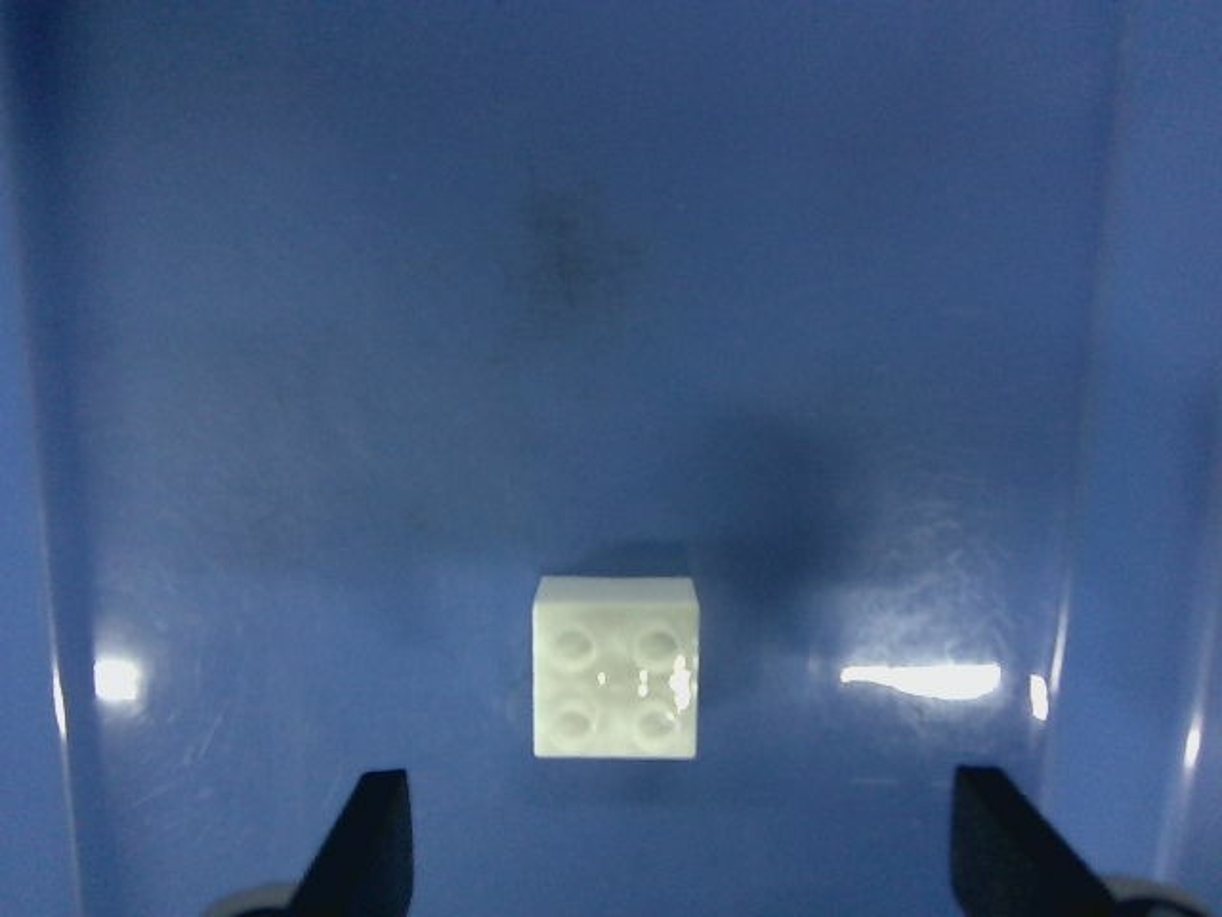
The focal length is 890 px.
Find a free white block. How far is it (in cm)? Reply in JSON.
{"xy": [617, 640], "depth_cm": 17.6}
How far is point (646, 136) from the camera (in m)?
0.180
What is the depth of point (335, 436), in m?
0.192
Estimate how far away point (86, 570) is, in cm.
19.7
